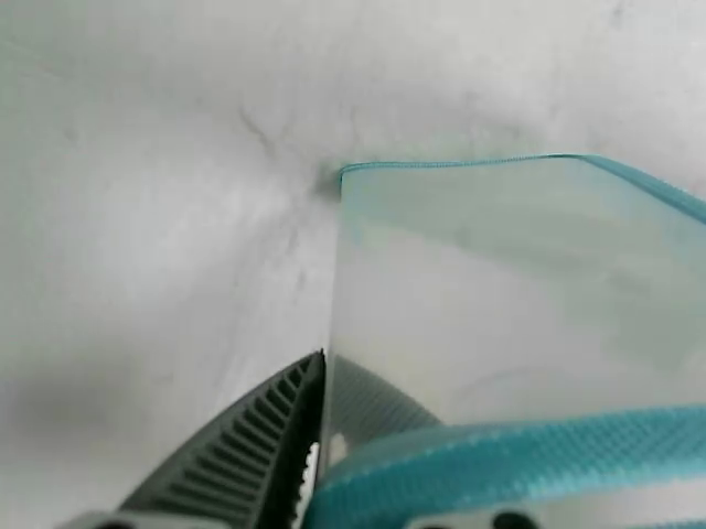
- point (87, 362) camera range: 26.5 centimeters
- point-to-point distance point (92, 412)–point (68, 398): 1.4 centimeters
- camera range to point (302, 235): 26.1 centimeters
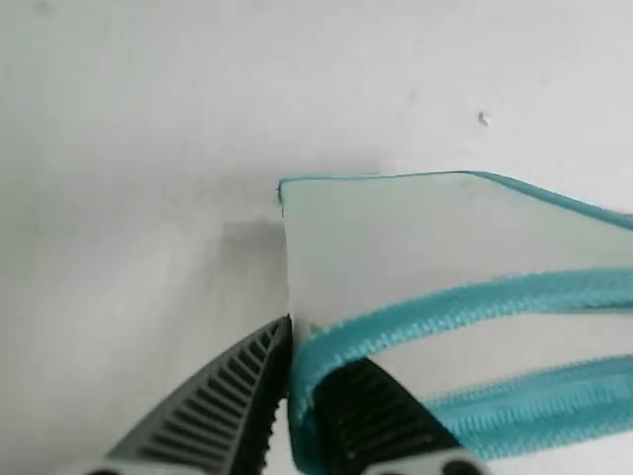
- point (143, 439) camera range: 8.2 centimeters
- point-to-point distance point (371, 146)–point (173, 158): 14.9 centimeters
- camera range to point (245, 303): 30.9 centimeters
